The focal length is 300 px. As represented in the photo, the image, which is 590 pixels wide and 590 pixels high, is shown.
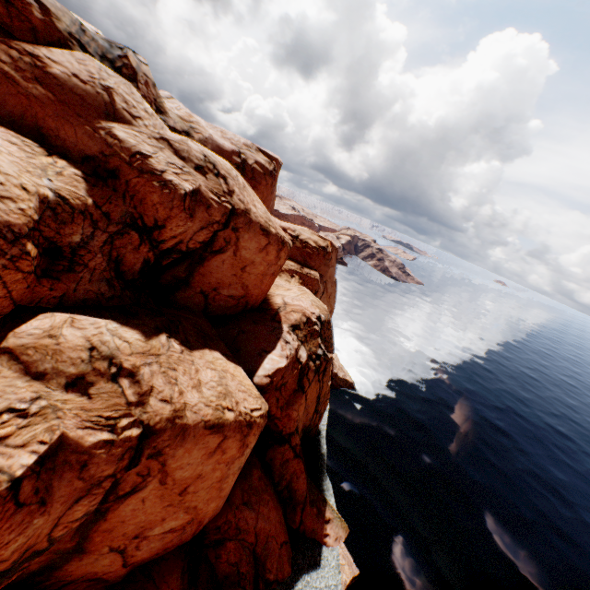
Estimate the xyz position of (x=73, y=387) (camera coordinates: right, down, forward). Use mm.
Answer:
(-9236, 3860, 12289)

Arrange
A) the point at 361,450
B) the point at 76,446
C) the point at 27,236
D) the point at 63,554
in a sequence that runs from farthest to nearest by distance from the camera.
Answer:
the point at 361,450 > the point at 63,554 > the point at 27,236 > the point at 76,446

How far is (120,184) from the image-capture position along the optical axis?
57.4 feet

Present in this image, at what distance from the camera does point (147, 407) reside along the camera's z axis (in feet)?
45.3

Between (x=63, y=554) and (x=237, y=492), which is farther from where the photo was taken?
(x=237, y=492)

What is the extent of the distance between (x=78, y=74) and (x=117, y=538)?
1012 inches

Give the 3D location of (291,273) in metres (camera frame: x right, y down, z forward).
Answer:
(-0.47, -3.12, 42.53)

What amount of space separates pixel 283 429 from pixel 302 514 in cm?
793

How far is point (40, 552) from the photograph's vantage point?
11352mm

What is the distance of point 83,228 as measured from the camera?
50.8ft

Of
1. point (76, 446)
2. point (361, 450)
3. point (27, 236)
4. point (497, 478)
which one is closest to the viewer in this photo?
point (76, 446)

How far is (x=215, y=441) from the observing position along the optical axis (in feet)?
53.7

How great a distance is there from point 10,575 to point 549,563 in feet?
159

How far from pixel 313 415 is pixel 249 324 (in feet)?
45.1

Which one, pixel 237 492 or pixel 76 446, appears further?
pixel 237 492

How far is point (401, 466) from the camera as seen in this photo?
37.5 metres

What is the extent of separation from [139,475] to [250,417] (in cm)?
625

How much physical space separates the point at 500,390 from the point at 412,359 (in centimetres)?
2306

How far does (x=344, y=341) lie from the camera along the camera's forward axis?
206 feet

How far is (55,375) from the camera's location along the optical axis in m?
12.1

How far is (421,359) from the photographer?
2704 inches

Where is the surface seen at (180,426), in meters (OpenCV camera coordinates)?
(-5.72, 6.55, 14.71)

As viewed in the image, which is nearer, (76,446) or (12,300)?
(76,446)
